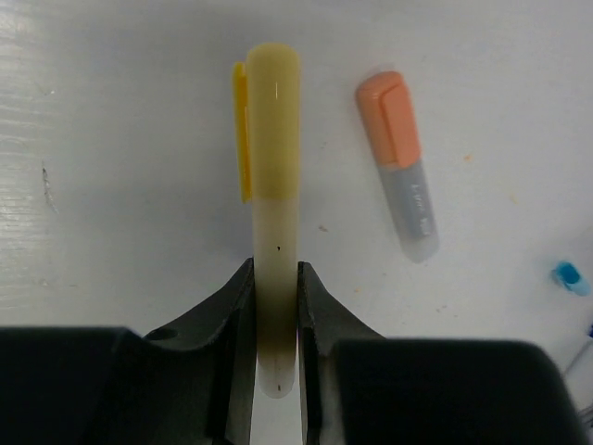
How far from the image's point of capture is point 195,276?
17.4 centimetres

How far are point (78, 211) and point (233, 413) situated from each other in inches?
4.22

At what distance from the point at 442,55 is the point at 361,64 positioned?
51 mm

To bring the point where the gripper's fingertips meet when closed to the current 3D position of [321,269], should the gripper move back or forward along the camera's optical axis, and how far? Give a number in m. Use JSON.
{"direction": "forward", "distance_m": 0.059}

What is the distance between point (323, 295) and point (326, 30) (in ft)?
0.381

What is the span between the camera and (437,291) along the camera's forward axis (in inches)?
10.66

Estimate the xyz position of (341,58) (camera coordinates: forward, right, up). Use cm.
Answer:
(16.3, 2.1, 7.5)

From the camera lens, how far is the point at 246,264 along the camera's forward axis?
134 millimetres

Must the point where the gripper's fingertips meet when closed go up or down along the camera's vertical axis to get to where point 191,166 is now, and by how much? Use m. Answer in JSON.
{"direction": "up", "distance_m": 0.042}

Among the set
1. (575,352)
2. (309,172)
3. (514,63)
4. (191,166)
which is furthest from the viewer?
(575,352)

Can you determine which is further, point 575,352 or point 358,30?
point 575,352

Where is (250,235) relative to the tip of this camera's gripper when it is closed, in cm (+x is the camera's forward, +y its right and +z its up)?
(2.9, -1.6, 1.2)

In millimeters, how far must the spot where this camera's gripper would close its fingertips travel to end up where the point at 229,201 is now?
41

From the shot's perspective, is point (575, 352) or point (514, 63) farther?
point (575, 352)

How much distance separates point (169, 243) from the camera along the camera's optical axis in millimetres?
161

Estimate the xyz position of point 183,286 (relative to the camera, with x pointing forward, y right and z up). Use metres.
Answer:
(0.173, -0.053, -0.029)

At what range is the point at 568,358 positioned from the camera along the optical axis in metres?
0.466

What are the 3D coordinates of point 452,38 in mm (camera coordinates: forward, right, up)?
(186, 82, 97)

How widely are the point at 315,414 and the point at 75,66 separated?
13.1 centimetres

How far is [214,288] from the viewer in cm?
18.1

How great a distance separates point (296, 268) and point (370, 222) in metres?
0.105

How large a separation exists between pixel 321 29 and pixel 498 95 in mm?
129

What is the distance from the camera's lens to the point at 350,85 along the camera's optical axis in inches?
6.72

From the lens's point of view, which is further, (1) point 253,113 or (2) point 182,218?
(2) point 182,218

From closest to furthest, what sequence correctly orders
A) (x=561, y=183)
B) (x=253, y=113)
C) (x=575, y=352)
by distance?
(x=253, y=113), (x=561, y=183), (x=575, y=352)

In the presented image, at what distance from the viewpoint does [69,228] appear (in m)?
0.141

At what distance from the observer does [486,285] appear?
0.982 feet
